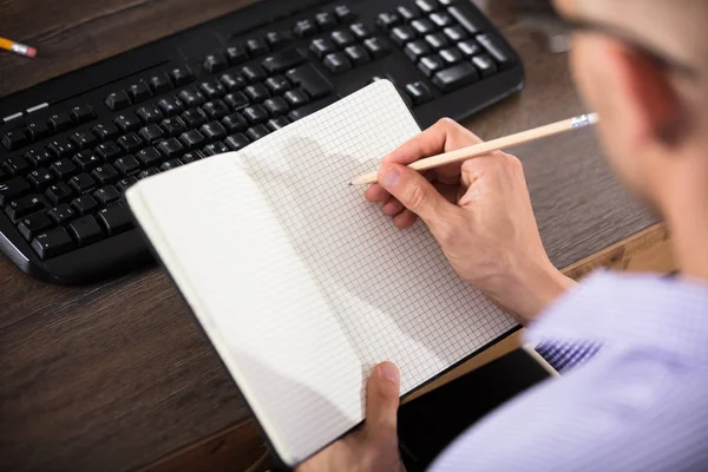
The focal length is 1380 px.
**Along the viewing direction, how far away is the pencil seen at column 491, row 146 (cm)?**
88.9cm

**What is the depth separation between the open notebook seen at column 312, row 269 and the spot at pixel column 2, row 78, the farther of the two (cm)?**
15.8cm

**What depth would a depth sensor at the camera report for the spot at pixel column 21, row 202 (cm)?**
92.6cm

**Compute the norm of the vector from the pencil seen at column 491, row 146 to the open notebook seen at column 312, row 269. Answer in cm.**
14.0cm

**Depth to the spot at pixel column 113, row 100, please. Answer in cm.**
98.9cm

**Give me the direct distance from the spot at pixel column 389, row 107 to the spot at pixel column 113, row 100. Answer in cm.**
20.1cm

